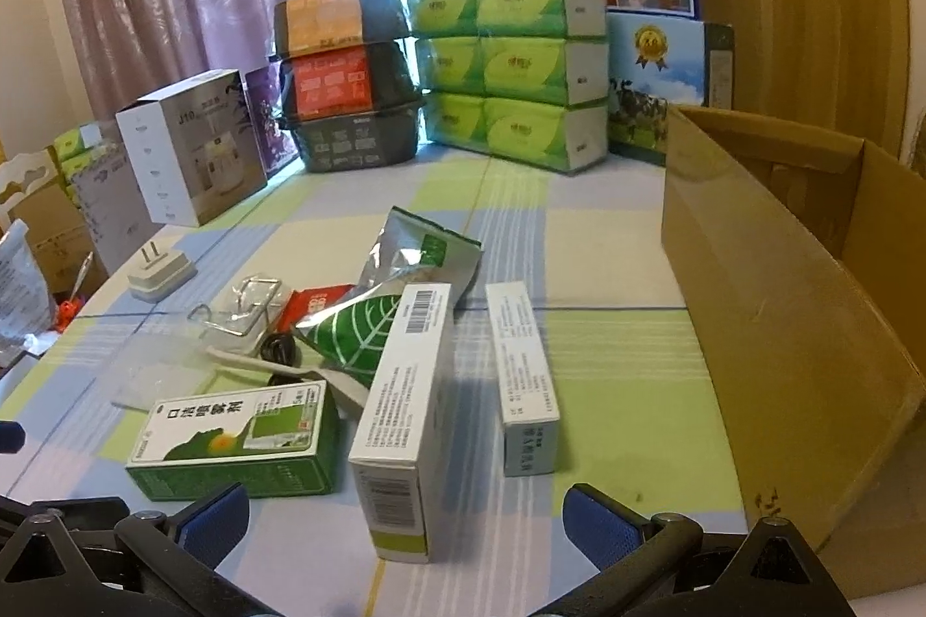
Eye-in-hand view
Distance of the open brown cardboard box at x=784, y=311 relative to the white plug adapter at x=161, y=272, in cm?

50.0 centimeters

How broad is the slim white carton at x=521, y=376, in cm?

2.7 centimeters

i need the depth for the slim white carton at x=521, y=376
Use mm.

238 millimeters

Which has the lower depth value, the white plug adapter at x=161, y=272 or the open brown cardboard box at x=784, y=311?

The open brown cardboard box

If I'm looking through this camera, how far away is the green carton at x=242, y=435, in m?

0.245 meters

